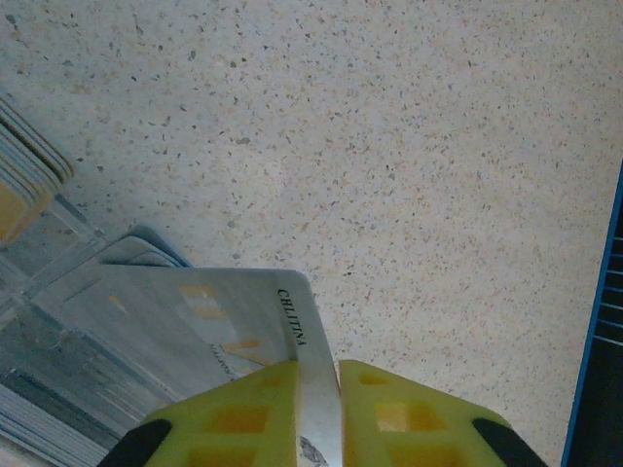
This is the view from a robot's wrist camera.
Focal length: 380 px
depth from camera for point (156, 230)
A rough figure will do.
Roughly 0.19 m

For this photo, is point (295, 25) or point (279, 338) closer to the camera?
Point (279, 338)

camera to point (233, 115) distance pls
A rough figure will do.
Roughly 0.20 m

